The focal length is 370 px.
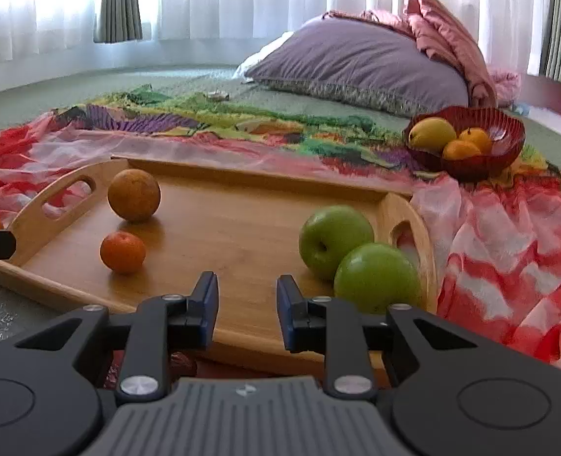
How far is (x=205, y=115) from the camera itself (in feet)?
2.134

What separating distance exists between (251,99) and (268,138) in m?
0.375

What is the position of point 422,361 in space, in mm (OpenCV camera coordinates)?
(29, 27, 66)

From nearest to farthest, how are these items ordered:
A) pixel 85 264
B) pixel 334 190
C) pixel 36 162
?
pixel 85 264 → pixel 334 190 → pixel 36 162

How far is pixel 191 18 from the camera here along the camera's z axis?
1558mm

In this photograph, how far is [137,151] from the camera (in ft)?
1.654

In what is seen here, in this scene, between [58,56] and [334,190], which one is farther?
[58,56]

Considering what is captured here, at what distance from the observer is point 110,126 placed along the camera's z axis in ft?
2.017

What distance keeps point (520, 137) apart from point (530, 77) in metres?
1.311

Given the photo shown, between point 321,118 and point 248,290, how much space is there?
0.525 m

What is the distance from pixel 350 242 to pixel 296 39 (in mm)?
971

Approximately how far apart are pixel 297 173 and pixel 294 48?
2.325 ft

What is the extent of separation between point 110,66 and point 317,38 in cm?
129.9

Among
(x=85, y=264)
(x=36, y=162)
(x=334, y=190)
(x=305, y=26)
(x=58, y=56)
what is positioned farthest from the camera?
(x=58, y=56)

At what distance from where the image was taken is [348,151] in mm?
558

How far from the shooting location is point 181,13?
156.0 centimetres

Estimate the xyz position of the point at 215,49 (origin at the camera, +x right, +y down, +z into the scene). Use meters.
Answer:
(-0.311, -0.879, 1.632)

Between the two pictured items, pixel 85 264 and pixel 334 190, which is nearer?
pixel 85 264

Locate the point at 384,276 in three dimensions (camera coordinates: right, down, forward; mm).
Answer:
(63, 30, 213)

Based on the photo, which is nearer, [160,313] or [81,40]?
[160,313]

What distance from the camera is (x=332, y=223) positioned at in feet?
0.865

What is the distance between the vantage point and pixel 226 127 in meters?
0.643

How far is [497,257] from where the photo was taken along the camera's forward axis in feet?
1.057
